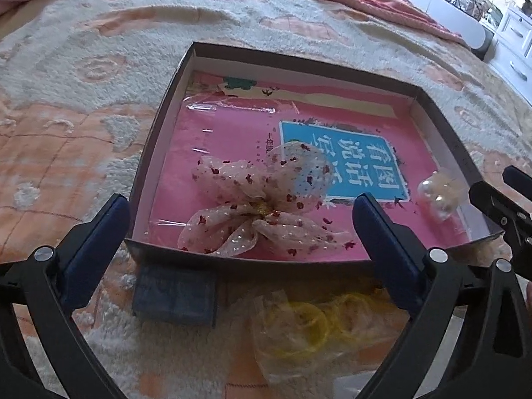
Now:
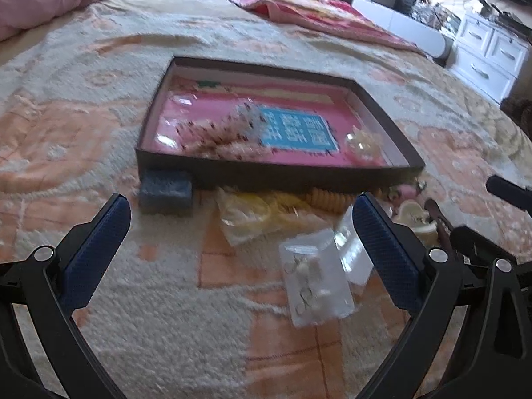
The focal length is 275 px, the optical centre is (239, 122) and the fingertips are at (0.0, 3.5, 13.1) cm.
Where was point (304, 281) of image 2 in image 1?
out of view
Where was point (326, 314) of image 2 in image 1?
out of view
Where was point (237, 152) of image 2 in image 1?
[289, 239]
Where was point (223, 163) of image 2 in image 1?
[263, 263]
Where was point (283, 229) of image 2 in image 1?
[341, 358]
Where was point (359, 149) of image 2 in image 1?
[437, 203]
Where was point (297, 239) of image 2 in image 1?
[360, 375]
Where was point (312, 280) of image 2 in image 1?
out of view
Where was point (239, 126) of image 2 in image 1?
[289, 176]
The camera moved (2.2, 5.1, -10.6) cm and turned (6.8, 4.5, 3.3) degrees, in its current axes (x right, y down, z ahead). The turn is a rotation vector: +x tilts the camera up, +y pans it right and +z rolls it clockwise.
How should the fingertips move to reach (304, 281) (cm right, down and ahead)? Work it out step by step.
Match in image 1: out of view, so can't triangulate
Estimated depth ≈ 14.7 cm
Right of the camera ≈ 4.1 cm
Down from the camera ≈ 9.9 cm
From the fingertips = (right, down, depth) - fingertips = (4.1, 9.9, 14.7) - (0.0, 3.5, 13.1) = (4.1, 6.4, 1.6) cm
Between the fingers? no
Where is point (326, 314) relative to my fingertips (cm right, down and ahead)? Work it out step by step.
Match in image 1: out of view, so can't triangulate
Estimated depth ≈ 13.2 cm
Right of the camera ≈ 5.3 cm
Down from the camera ≈ 11.8 cm
From the fingertips = (right, down, depth) - fingertips = (5.3, 11.8, 13.2) - (0.0, 3.5, 13.1) = (5.3, 8.3, 0.1) cm
Between the fingers? no
